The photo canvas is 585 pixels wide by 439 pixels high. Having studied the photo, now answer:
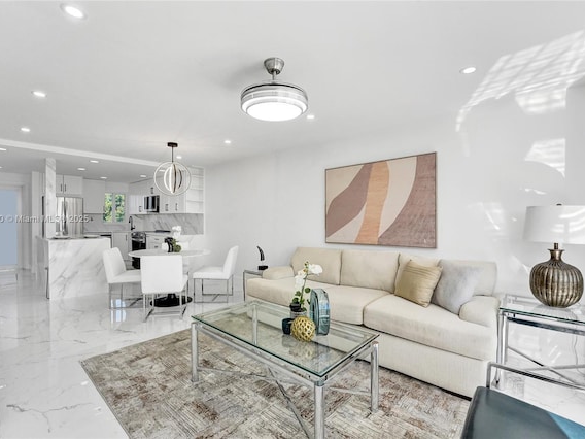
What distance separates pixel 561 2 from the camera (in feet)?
5.05

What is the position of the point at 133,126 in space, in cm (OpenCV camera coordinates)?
(-191, -112, 345)

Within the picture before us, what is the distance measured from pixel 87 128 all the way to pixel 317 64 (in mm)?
3041

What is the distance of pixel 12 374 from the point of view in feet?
7.44

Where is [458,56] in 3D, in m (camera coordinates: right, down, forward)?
(1.15, -1.13, 2.04)

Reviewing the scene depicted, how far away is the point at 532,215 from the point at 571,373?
1369 mm

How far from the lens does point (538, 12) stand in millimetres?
1612

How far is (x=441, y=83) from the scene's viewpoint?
245cm

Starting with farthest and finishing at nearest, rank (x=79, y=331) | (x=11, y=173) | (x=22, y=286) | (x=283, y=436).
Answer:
(x=11, y=173)
(x=22, y=286)
(x=79, y=331)
(x=283, y=436)

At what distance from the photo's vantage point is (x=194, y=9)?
1548mm

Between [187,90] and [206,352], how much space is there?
2.40 metres

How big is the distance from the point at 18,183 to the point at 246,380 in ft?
25.6

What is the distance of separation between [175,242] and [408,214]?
3316mm

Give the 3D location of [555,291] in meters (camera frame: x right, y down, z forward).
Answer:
(1.91, 0.52, 2.16)

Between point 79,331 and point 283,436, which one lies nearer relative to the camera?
point 283,436

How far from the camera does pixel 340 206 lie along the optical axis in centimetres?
397

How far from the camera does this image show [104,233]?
304 inches

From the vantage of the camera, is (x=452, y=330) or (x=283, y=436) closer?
(x=283, y=436)

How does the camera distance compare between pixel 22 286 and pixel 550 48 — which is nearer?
pixel 550 48

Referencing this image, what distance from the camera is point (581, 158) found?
250cm

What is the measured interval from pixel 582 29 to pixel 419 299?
6.99 feet

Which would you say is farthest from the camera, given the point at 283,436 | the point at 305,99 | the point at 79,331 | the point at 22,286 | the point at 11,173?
the point at 11,173

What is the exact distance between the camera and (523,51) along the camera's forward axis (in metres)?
1.98
